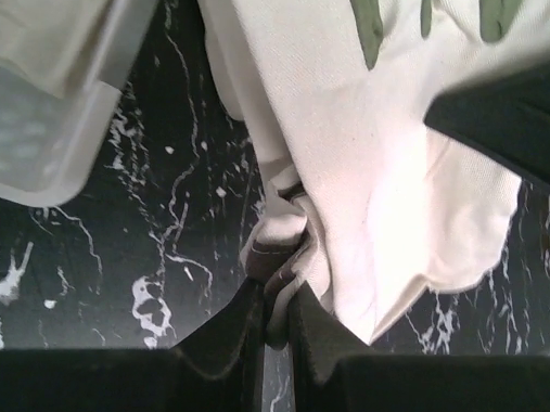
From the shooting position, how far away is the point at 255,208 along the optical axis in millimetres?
338

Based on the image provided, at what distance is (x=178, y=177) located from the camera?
1.000 ft

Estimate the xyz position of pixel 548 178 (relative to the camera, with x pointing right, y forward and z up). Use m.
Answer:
(0.105, 0.162, 0.011)

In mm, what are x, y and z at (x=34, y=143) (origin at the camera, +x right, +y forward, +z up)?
(-142, 251, 37)

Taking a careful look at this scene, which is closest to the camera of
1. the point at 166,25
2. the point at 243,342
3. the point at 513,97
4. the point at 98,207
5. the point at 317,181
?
the point at 243,342

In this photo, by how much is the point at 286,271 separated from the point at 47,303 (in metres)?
0.196

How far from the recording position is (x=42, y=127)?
25.4 centimetres

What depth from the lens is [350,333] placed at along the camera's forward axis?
89 mm

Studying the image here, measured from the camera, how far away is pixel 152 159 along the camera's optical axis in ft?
0.969

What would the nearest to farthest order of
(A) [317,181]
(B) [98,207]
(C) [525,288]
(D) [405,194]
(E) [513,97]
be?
(A) [317,181]
(E) [513,97]
(D) [405,194]
(B) [98,207]
(C) [525,288]

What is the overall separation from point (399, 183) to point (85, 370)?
0.170 metres

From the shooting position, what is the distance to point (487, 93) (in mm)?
170

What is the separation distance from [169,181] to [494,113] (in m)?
0.209

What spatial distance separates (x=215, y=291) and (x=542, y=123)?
0.771 ft

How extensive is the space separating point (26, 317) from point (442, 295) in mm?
396

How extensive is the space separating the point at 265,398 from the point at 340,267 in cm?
22.8

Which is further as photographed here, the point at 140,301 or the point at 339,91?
the point at 140,301

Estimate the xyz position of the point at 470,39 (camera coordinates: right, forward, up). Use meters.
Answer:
(0.076, 0.166, 0.065)

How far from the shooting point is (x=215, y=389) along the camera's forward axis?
45 millimetres

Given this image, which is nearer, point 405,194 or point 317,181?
point 317,181

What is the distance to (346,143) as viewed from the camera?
0.153m

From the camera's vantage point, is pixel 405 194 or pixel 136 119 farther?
pixel 136 119

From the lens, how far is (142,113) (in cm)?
29.3
